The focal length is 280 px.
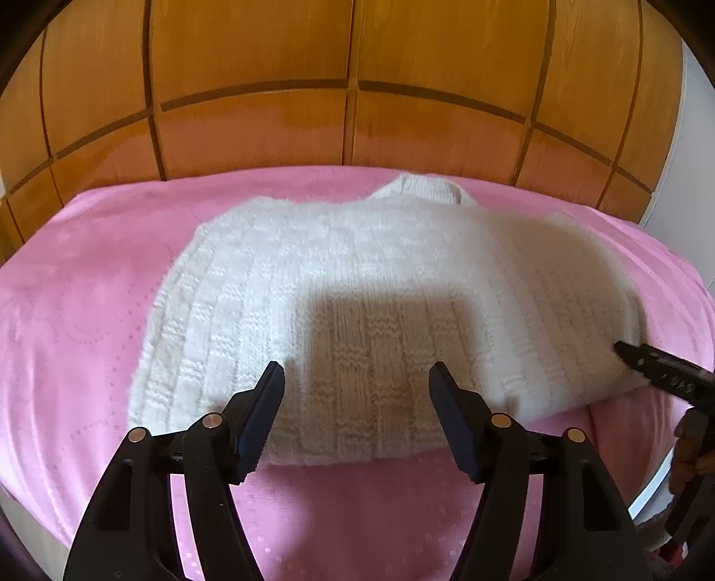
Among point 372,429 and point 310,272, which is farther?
point 310,272

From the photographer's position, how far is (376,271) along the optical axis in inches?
6.17

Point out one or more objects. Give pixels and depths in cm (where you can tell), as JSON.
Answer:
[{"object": "white knit sweater", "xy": [358, 286], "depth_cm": 14.9}, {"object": "wooden panels", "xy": [250, 54]}]

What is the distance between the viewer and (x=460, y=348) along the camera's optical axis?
13.2cm

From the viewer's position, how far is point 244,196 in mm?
337

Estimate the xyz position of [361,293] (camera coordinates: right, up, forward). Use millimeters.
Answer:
(2, 3, 147)

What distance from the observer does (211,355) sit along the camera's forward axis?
130mm

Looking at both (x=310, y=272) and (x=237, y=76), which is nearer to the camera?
(x=310, y=272)

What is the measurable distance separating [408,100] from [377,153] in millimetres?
122

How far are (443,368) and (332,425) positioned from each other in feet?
0.171

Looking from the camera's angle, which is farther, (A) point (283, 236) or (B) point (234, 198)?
(B) point (234, 198)

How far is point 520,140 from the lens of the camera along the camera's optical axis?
1.463 feet

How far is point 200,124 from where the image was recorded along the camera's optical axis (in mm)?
372

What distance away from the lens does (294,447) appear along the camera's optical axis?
0.104 m

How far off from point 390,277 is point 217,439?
0.392 ft

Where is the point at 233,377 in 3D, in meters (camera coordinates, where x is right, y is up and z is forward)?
(-0.061, -0.038, 0.123)

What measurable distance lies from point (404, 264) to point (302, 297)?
6.2 centimetres

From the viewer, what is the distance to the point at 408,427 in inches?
4.32
